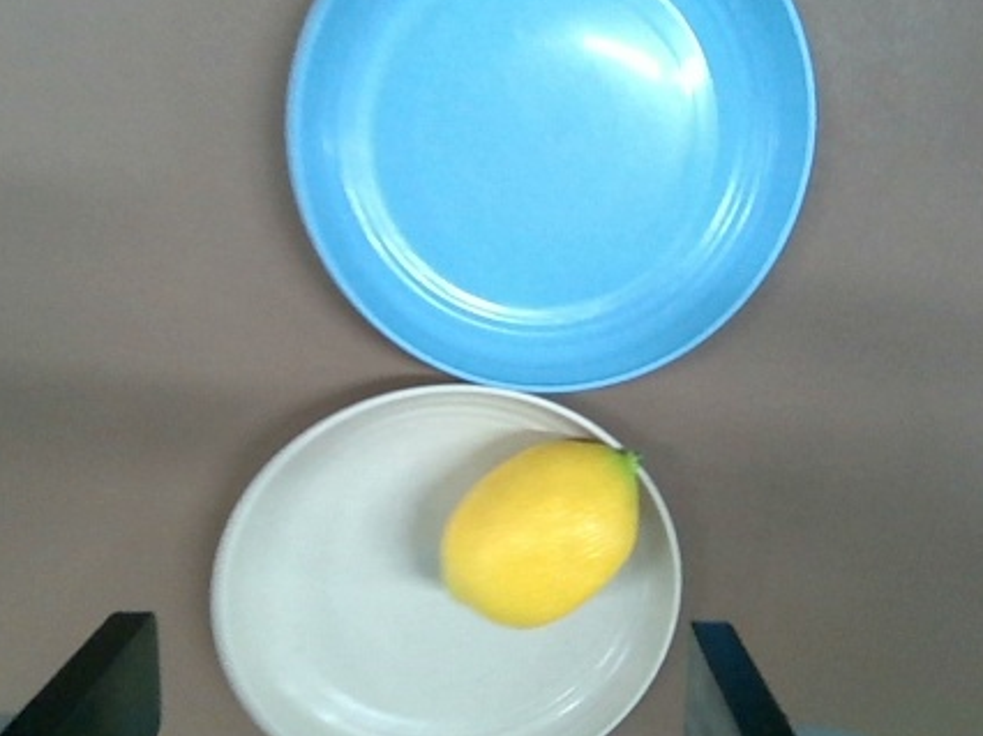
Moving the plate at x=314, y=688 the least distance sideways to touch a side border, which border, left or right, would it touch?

left

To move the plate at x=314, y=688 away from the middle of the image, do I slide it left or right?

left

